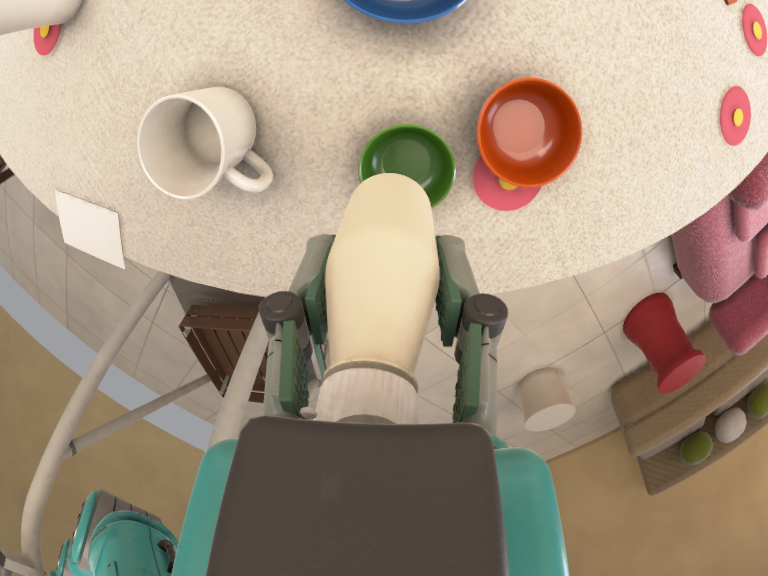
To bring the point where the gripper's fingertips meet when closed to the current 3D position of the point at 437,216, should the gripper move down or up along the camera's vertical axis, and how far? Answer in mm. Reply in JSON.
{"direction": "up", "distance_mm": 67}

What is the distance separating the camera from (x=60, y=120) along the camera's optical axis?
0.728 ft

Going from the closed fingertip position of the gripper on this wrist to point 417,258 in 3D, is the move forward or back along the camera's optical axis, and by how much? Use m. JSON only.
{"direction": "back", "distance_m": 0.031}

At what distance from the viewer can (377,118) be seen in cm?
25.8

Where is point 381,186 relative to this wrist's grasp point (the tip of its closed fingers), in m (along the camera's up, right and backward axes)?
(0.040, -0.002, -0.004)

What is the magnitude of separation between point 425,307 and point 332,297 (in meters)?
0.029

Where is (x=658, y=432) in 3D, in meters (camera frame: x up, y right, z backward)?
(-0.919, 1.745, -1.375)

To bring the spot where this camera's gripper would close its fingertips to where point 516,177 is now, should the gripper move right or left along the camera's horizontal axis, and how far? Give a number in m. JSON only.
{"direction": "right", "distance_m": 0.116}

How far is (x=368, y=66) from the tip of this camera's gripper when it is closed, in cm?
20.4

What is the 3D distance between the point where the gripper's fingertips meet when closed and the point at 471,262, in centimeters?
23.9

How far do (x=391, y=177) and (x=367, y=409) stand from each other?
115 millimetres

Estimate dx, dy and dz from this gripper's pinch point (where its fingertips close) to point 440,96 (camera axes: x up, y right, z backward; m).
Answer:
(0.160, 0.048, -0.107)

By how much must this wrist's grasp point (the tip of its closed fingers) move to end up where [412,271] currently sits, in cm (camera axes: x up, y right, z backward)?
(0.0, 0.8, 3.6)

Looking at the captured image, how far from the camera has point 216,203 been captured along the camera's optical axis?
313mm

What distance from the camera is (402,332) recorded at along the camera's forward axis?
87 mm

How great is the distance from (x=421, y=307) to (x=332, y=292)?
0.093ft

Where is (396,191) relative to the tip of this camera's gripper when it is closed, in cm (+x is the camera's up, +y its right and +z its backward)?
(3.6, 0.5, 0.0)

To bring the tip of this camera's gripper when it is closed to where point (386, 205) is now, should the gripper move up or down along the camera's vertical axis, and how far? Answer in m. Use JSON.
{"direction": "up", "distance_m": 0.027}

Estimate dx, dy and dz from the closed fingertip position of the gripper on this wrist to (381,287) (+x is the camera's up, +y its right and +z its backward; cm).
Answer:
(-0.5, -0.1, 4.3)

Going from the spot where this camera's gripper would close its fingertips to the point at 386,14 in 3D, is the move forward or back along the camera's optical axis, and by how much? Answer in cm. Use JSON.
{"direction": "forward", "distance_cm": 4.4}
